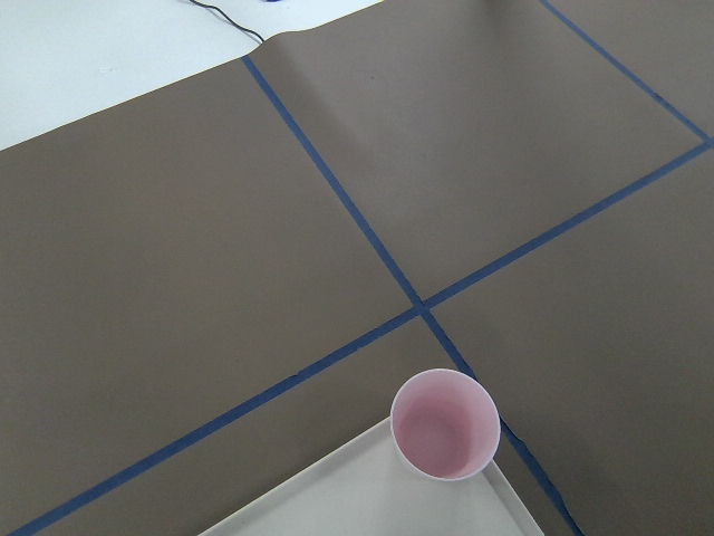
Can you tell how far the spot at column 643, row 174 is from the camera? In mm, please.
568 mm
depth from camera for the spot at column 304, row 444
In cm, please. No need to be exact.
44 cm
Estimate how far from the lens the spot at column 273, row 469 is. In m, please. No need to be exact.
0.43 m
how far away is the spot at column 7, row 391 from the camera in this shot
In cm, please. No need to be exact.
45 cm
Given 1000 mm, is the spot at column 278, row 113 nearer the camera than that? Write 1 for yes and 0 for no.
1
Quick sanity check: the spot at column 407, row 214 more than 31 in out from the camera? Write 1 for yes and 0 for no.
0
